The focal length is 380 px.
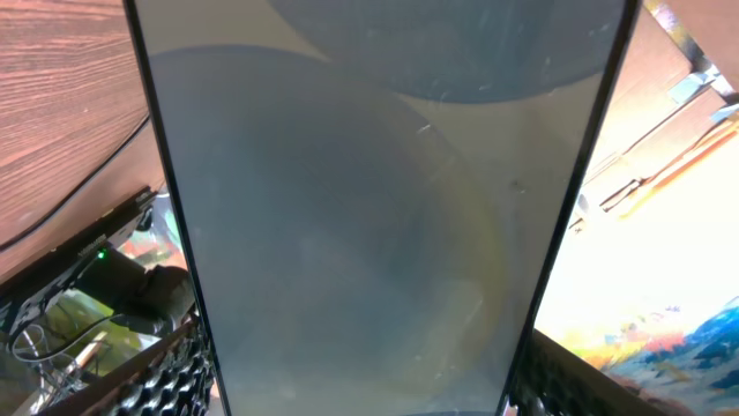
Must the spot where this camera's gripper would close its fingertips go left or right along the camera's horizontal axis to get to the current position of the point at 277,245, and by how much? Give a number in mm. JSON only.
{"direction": "left", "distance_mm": 18}

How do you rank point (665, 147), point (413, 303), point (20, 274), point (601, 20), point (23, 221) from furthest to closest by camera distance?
point (665, 147), point (20, 274), point (23, 221), point (413, 303), point (601, 20)

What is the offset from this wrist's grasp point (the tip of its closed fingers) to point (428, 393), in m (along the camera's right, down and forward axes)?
(0.015, 0.011, -0.004)

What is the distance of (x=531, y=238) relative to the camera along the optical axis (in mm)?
72

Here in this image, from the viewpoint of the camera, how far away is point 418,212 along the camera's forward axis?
0.235ft

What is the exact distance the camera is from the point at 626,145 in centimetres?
88.5

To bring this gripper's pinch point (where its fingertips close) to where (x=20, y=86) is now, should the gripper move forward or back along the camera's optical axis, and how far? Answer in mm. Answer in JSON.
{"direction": "forward", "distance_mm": 130}

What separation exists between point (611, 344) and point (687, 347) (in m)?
0.242

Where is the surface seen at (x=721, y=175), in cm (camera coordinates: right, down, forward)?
(86.3, -8.3, 91.5)

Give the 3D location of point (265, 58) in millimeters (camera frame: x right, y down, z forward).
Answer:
(-17, -25, 62)

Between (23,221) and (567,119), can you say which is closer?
(567,119)

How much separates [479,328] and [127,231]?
1.929 ft

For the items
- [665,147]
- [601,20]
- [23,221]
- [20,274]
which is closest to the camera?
[601,20]

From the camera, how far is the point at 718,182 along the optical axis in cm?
92.4

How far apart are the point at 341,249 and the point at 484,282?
0.099 ft

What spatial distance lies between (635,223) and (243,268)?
3.897 feet

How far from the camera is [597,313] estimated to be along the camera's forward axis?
46.64 inches

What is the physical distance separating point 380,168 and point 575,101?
0.034 metres

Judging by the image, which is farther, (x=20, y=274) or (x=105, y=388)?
(x=20, y=274)

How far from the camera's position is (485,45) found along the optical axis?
0.059 meters

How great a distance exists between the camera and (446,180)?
0.069 meters

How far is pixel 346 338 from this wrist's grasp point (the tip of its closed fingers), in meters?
0.012

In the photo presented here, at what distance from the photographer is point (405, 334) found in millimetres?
84

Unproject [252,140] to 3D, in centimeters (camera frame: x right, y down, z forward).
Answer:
(-2.1, -1.2, 6.8)

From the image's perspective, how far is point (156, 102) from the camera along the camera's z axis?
0.066 m

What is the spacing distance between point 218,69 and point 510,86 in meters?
0.049

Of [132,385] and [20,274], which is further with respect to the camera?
[20,274]
